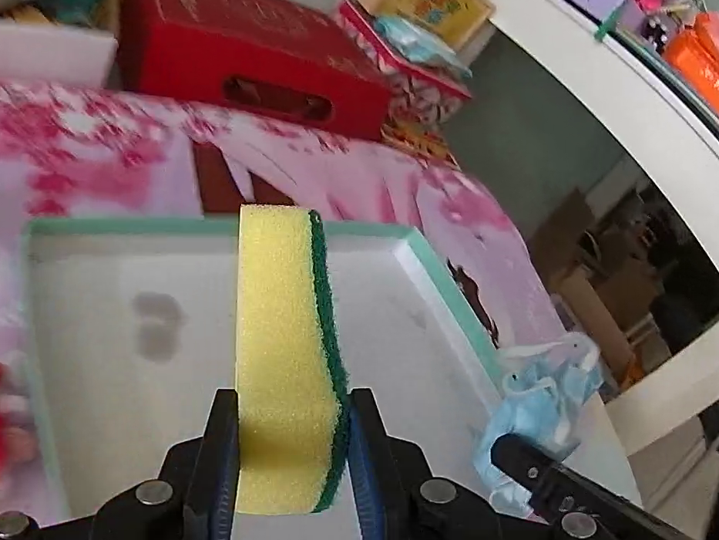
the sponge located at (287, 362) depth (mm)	126
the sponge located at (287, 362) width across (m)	0.029
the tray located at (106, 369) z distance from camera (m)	0.217
